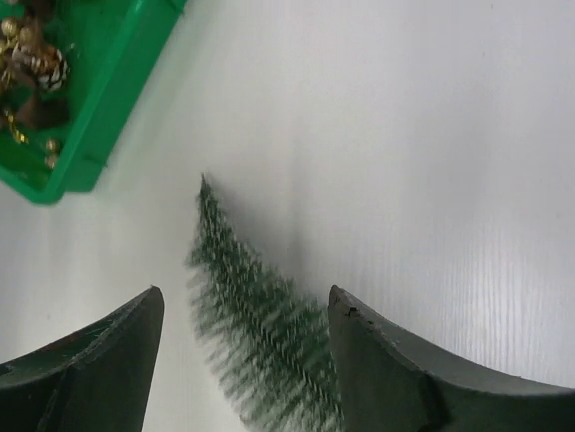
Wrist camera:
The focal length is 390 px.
<question>Because of the green tray at (119, 35), which side of the frame is the risky lane, left or right?
Options: left | right</question>
<answer>left</answer>
<question>Poking the gold ball at (8, 25) so it moves away from the image's vertical centre line: left or right side?
Options: right | left</question>
<answer>right</answer>
